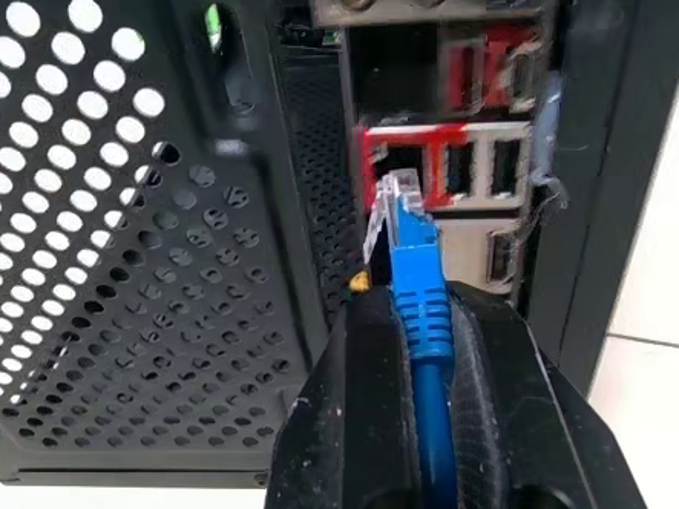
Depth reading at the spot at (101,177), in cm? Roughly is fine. Around 12 cm.
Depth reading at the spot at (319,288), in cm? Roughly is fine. Around 14 cm.
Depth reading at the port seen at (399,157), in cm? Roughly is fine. Around 12 cm.
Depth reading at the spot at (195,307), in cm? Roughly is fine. Around 15 cm.
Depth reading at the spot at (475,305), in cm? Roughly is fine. Around 8 cm.
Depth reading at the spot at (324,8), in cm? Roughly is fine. Around 10 cm.
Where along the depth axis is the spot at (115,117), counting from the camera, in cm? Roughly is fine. Around 11 cm.
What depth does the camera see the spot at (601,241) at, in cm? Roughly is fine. Around 13 cm.
